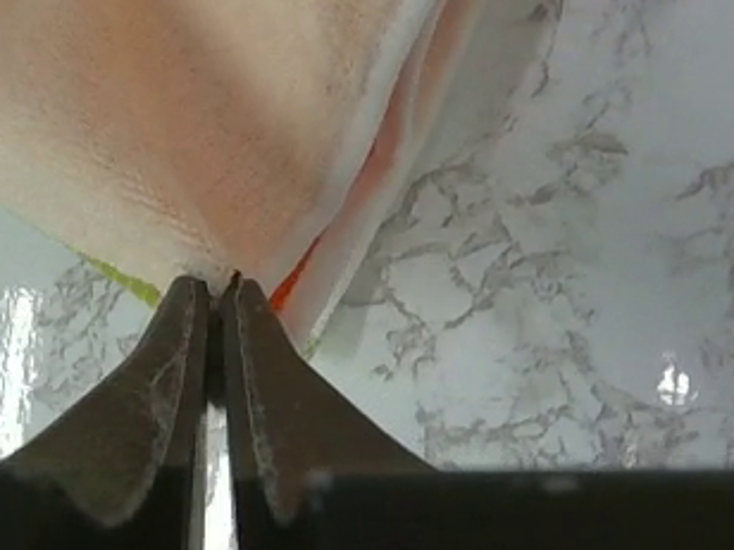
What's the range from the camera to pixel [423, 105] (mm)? 171 millimetres
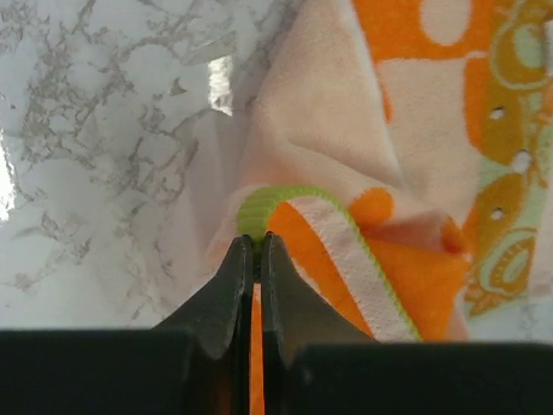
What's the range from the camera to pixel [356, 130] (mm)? 220 millimetres
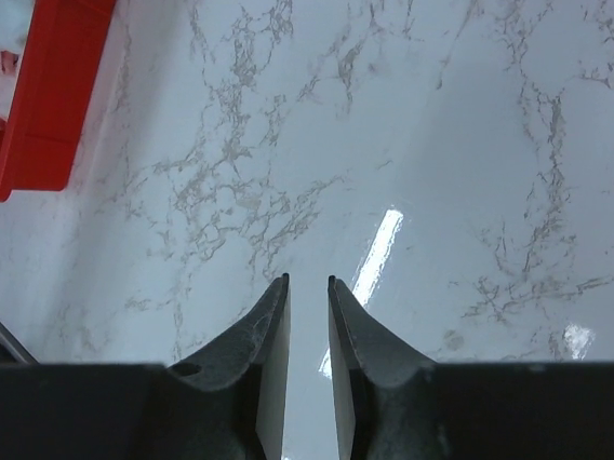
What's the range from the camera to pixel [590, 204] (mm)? 241 millimetres
